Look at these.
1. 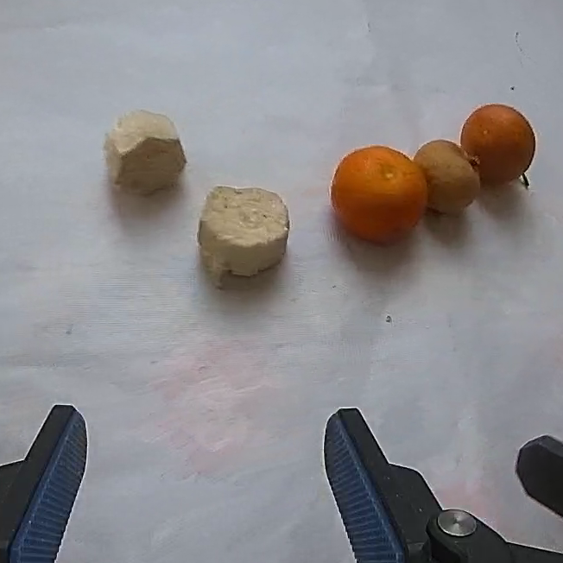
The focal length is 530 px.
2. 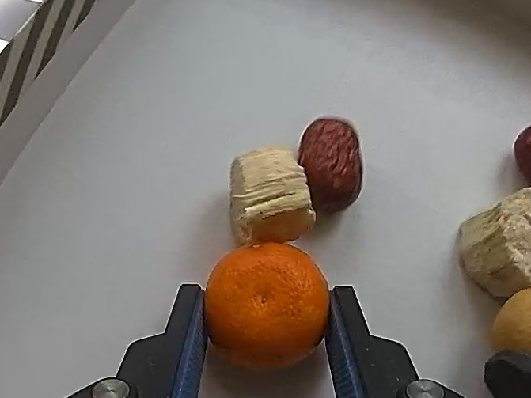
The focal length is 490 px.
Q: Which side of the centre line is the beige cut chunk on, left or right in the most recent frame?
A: right
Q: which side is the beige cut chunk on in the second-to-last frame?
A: left
